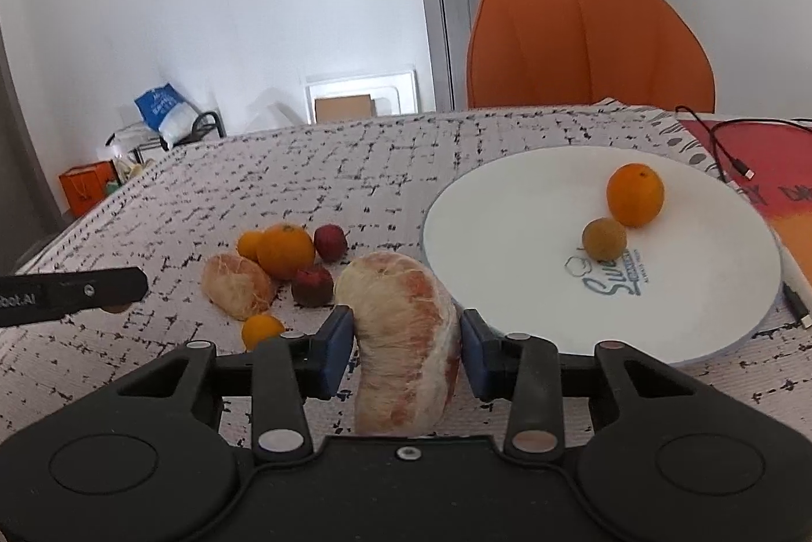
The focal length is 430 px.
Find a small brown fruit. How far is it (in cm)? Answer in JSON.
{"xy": [604, 238], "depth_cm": 23.2}
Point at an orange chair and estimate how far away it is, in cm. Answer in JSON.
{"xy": [588, 47], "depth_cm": 71.5}
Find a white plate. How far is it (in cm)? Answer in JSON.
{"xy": [513, 224], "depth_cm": 27.5}
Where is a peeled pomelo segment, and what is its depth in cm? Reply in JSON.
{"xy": [406, 340], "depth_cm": 12.2}
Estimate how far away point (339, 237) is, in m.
0.283
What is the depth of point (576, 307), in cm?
21.4
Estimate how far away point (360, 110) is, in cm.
174.3
